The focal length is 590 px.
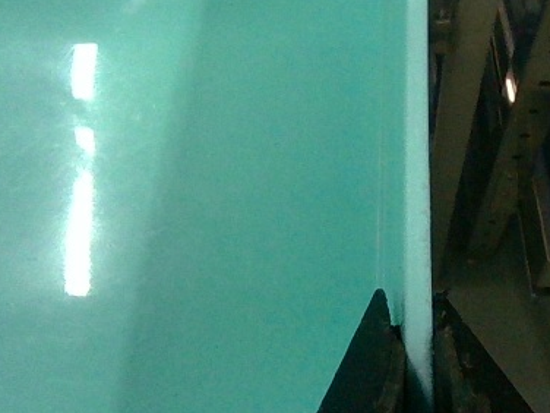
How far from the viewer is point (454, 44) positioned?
49.6 centimetres

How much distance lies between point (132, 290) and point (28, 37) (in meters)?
0.106

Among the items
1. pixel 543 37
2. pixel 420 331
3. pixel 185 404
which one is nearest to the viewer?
pixel 420 331

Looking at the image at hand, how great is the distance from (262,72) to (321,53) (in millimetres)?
22

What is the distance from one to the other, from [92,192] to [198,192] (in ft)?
0.117

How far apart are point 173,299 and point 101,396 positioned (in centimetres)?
3.4

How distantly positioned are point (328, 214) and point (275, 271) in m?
0.025

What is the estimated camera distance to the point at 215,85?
0.691ft

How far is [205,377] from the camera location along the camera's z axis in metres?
0.183

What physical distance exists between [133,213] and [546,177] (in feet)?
2.074

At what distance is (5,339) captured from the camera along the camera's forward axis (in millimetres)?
199

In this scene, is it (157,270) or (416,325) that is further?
(157,270)

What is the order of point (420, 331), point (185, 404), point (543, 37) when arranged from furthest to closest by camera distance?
point (543, 37) > point (185, 404) > point (420, 331)

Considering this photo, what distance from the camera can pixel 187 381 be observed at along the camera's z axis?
18.4 centimetres

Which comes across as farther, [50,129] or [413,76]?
[50,129]

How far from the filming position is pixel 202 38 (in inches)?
8.51

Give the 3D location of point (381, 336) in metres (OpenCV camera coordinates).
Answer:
(0.015, 0.018, 0.083)

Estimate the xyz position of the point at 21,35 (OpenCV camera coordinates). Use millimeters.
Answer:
(-93, -64, 229)

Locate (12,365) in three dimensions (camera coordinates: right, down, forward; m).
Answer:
(-0.080, 0.049, 0.196)

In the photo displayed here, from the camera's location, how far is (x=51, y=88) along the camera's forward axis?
0.725 ft

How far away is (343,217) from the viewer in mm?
189

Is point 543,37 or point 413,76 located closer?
point 413,76

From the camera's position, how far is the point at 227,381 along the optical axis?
182mm
